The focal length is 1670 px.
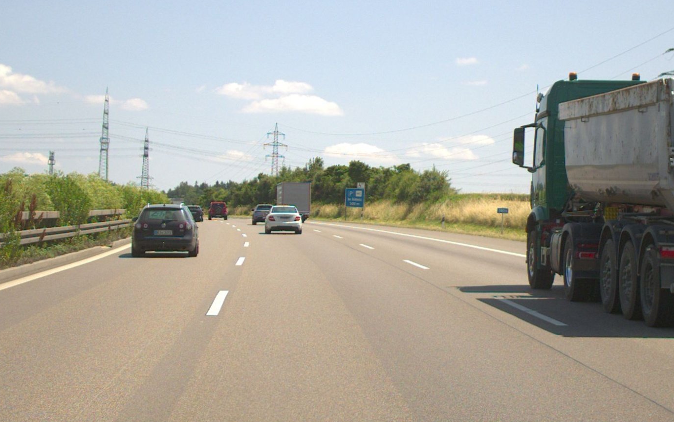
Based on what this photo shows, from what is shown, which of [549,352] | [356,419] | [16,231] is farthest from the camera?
[16,231]

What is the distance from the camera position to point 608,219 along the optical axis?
28.4 meters

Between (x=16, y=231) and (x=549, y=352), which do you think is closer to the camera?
(x=549, y=352)

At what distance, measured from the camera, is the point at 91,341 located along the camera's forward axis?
1750 centimetres

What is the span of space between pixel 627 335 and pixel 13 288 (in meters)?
11.7

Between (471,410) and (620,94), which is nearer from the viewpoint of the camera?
(471,410)

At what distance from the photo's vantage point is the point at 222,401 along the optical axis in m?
12.6

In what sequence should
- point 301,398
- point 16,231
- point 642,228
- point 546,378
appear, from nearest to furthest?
point 301,398 → point 546,378 → point 642,228 → point 16,231

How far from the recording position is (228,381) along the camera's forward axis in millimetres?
14091

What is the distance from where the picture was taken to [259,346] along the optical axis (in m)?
17.2

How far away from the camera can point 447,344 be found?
1770cm

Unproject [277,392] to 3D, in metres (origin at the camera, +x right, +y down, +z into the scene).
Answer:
(-0.47, 1.42, 13.22)

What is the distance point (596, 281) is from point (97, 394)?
13203mm

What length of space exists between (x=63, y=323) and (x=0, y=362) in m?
4.88

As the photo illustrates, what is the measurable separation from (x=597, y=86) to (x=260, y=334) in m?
11.5

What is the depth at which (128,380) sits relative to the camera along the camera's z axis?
45.9 ft

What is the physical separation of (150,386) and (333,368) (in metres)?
2.16

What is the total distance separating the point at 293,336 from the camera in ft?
60.8

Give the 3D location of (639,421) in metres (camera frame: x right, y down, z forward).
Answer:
(2.11, 1.45, 11.70)

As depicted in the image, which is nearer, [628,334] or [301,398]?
[301,398]

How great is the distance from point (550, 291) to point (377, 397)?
1534 centimetres

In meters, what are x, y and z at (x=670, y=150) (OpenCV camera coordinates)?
(4.10, -0.73, 20.59)

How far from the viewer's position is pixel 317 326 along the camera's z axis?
19.9m
